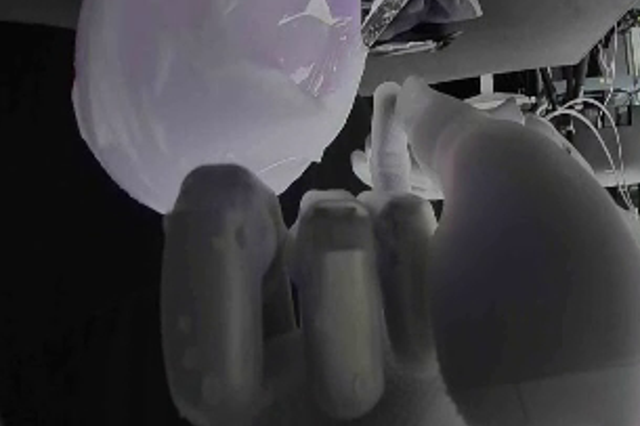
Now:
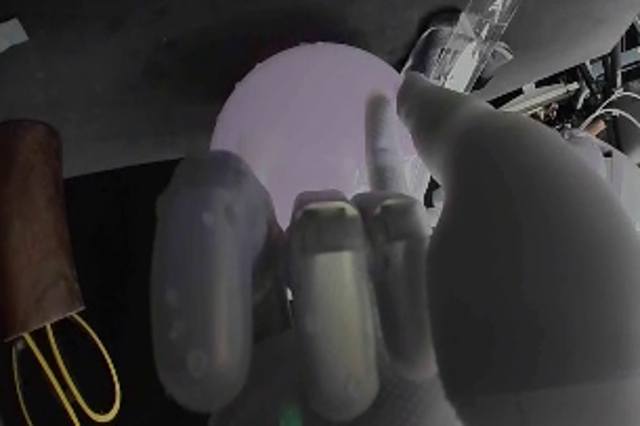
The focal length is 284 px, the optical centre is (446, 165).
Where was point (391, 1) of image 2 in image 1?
out of view
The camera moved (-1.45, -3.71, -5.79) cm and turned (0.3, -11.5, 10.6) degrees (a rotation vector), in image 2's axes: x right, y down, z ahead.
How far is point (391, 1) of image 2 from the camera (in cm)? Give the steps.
In image 1: out of view, so can't triangulate
Estimated depth ≈ 19.0 cm
